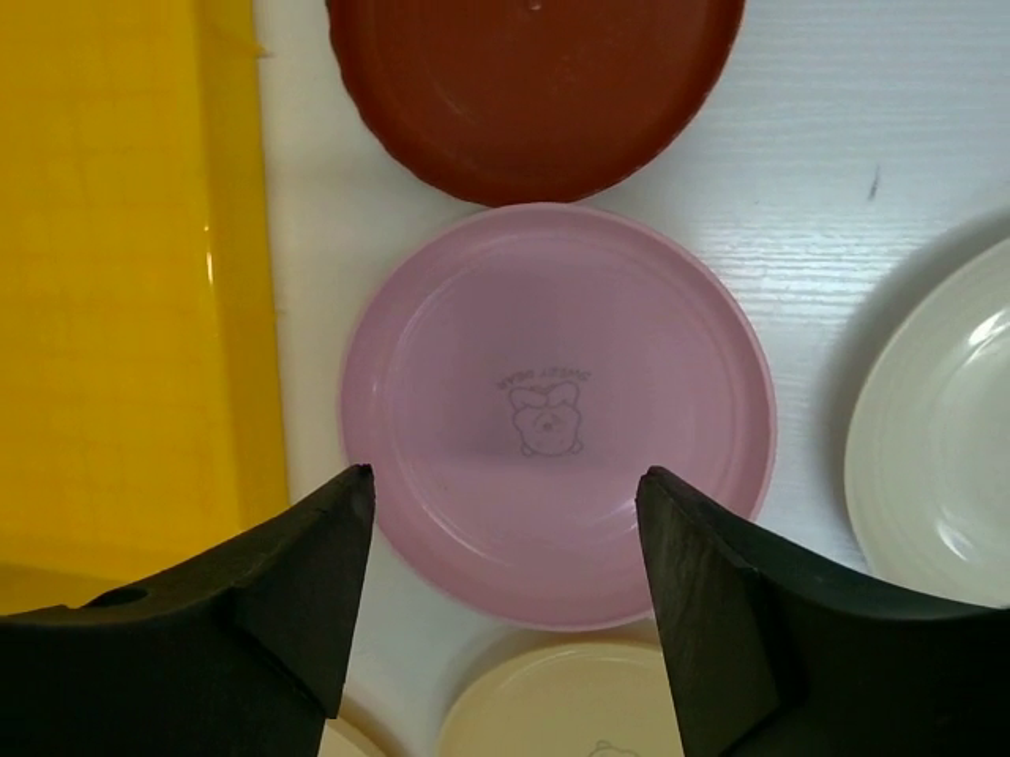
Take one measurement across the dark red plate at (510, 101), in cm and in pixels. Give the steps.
True size ≈ 14.7 cm
Opposite edges: (355, 102), (703, 102)
Size in the image = 703 - 355 = 348 px
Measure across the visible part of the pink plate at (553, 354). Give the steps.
True size ≈ 20.4 cm
Opposite edges: (401, 554), (708, 270)
Size in the image = √((708 - 401)² + (554 - 270)²) = 418 px
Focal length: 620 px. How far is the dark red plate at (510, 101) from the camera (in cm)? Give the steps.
Depth = focal length × true size / size in the image = 620 × 14.7 / 348 = 26.2 cm
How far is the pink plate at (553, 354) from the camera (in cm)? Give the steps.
Depth = focal length × true size / size in the image = 620 × 20.4 / 418 = 30.3 cm
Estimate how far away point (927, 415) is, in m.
0.26
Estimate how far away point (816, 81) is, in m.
0.25
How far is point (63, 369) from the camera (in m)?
0.35
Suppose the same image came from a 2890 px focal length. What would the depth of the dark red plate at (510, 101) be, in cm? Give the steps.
Depth = focal length × true size / size in the image = 2890 × 14.7 / 348 = 122.1 cm
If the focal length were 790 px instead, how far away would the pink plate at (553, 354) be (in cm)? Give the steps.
Depth = focal length × true size / size in the image = 790 × 20.4 / 418 = 38.6 cm
